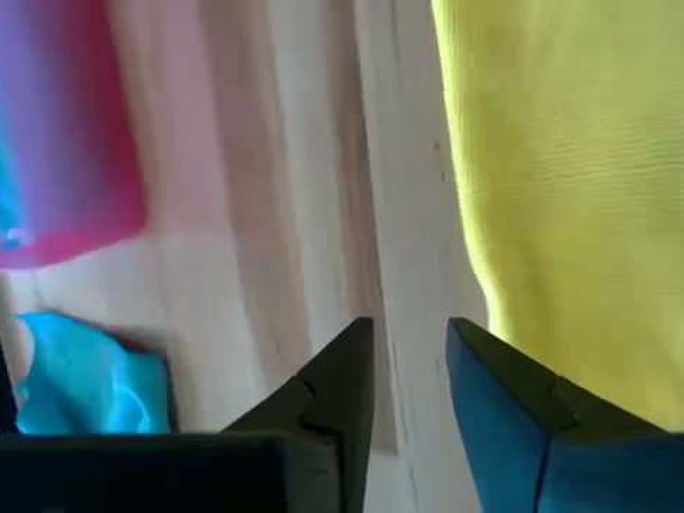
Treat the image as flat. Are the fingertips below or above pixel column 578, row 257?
below

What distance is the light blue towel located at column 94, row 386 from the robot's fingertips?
around 31.5 cm

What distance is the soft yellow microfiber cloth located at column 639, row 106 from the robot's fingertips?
around 10.3 cm

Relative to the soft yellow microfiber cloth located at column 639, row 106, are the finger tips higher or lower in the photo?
lower

